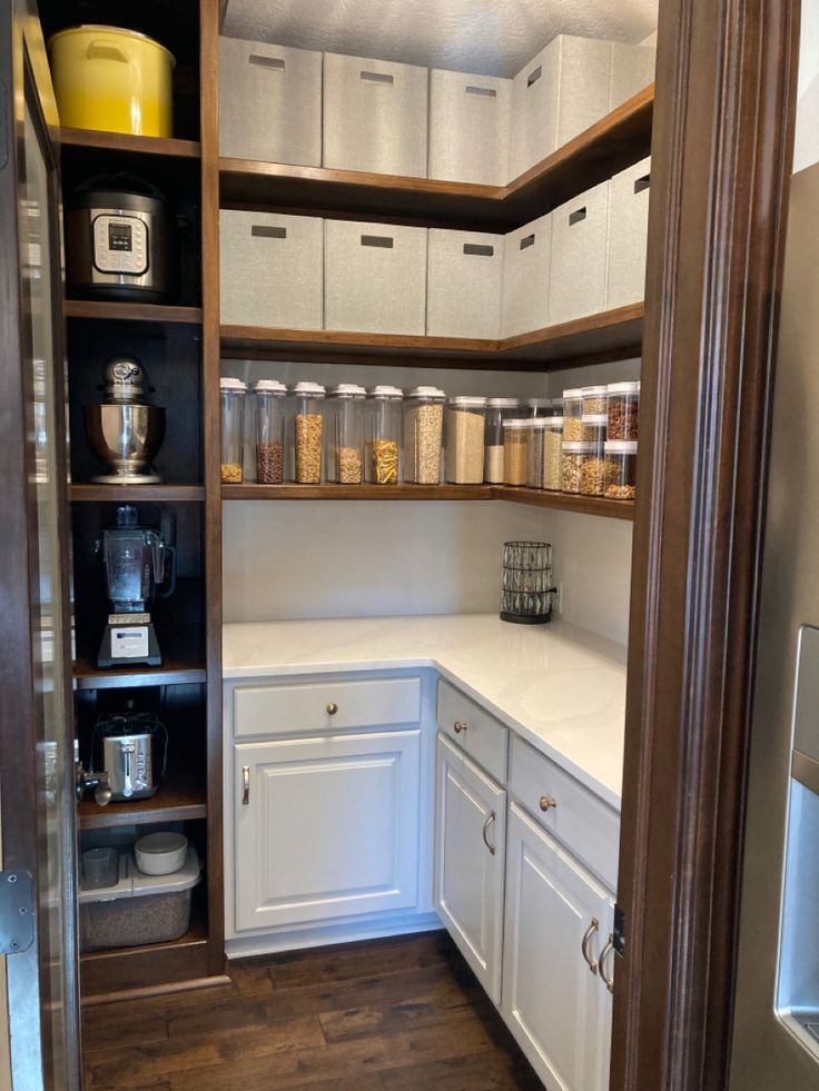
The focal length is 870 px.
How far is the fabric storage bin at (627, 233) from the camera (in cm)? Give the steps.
Endpoints: (629, 168), (624, 306)
Actual size ≈ 30.3 cm
Apparent size = sqrt((629 - 624)^2 + (306 - 168)^2) = 138 px
Depth = focal length * actual size / apparent size = 870 * 30.3 / 138 = 191.0 cm
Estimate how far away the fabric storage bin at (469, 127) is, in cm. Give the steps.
Endpoints: (469, 73), (469, 184)
Actual size ≈ 30.5 cm
Apparent size = 184 - 73 = 111 px
Depth = focal length * actual size / apparent size = 870 * 30.5 / 111 = 239.1 cm
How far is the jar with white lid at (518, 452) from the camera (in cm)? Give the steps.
Endpoints: (517, 418), (516, 487)
Actual size ≈ 19.8 cm
Apparent size = sqrt((517 - 516)^2 + (487 - 418)^2) = 69 px
Depth = focal length * actual size / apparent size = 870 * 19.8 / 69 = 249.7 cm
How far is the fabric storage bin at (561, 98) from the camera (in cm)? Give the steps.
Endpoints: (610, 43), (510, 179)
Actual size ≈ 42.6 cm
Apparent size = sqrt((610 - 510)^2 + (179 - 43)^2) = 169 px
Depth = focal length * actual size / apparent size = 870 * 42.6 / 169 = 219.3 cm
